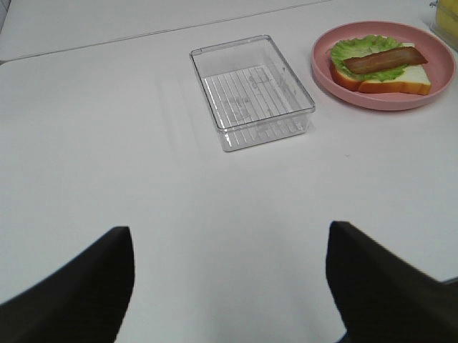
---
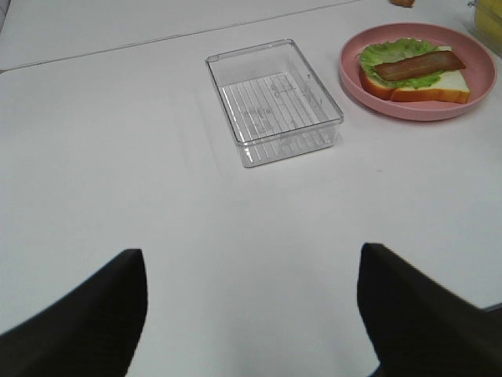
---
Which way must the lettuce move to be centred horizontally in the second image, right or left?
left
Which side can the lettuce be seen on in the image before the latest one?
right
